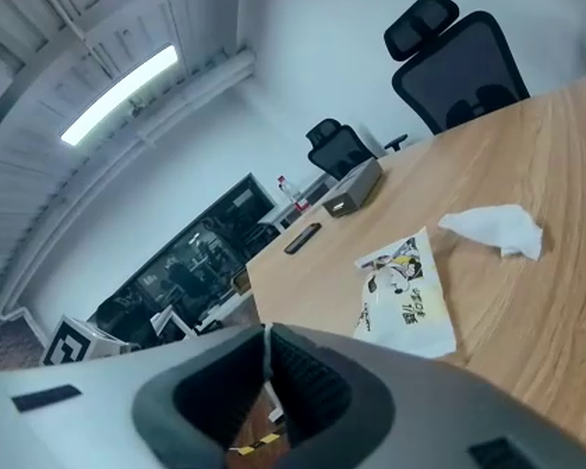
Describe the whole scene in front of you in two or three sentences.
I'm looking at a room at a steep tilt, with my gripper at the bottom of the view and a wood-topped table to the right holding a white printed packet, a crumpled white tissue, a dark handheld object and a grey box. Black mesh-backed chairs stand along the far side of the table, and a bottle is visible beyond the box. Further back are a large dark glass panel or window on a pale wall, a box with a black-and-white square marker, and a bright strip light on the ceiling.
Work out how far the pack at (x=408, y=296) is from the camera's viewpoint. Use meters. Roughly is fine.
approx. 0.2 meters
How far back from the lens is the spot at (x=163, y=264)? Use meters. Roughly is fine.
approx. 2.8 meters
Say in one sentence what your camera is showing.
A tilted view over my gripper shows a wooden table with a printed packet, a crumpled white tissue and a few other items on it, in a room with office chairs.
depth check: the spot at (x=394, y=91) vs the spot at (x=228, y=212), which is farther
the spot at (x=228, y=212)
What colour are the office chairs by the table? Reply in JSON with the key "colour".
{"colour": "black"}
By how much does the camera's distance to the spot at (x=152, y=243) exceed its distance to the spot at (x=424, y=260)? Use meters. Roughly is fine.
approx. 2.4 meters
